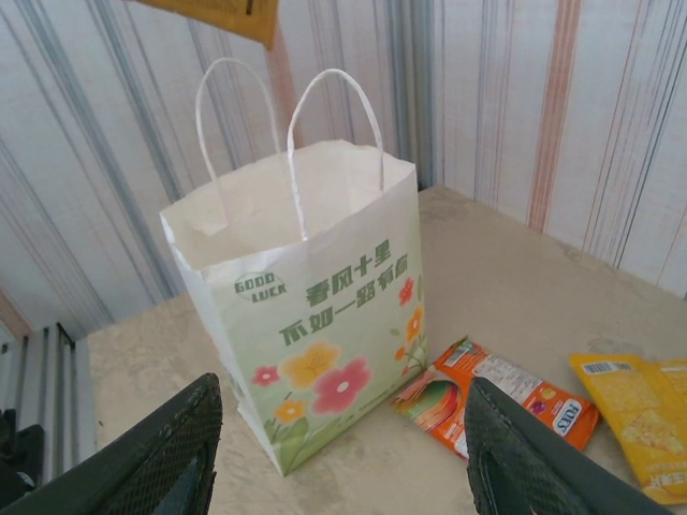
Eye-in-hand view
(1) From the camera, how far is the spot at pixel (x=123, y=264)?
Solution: The camera is 70.4 centimeters from the spot at pixel (x=123, y=264).
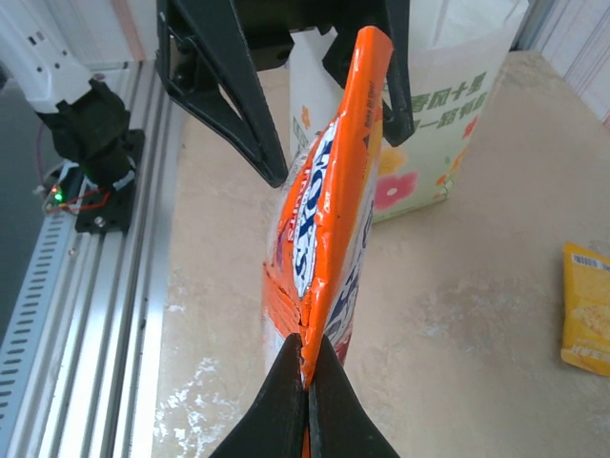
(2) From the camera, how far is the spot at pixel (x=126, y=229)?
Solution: The camera is 50.5 centimeters from the spot at pixel (x=126, y=229).
